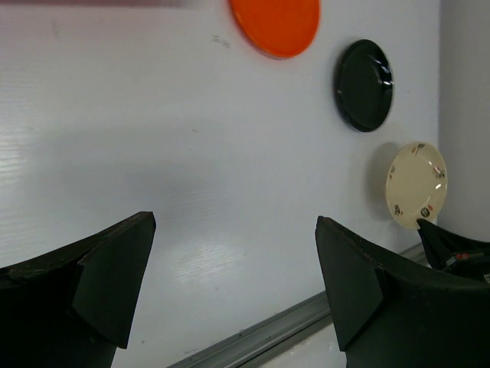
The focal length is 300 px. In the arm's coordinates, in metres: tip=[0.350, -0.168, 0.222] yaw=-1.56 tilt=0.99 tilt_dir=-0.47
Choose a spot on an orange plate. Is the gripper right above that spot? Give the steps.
Orange plate: pixel (281, 27)
Where the gripper would land: (129, 194)
Error right in the picture ~ 0.193 m
Error up in the picture ~ 0.220 m
Picture right, in the arm's axes = (cos(yaw), sin(yaw)) = (cos(-1.56), sin(-1.56)) = (0.011, -1.000)
Picture up, in the arm's axes = (-sin(yaw), cos(yaw)) = (1.000, 0.011)
Move = error right * picture right + error up * picture up = 0.193 * (0.011, -1.000) + 0.220 * (1.000, 0.011) = (0.222, -0.191) m
Target = tip + move = (0.350, -0.168) + (0.222, -0.191) = (0.572, -0.359) m
Distance to move = sqrt(0.222**2 + (-0.191)**2) = 0.293 m
Lined up (within 0.02 m)? 0.293 >= 0.02, so no
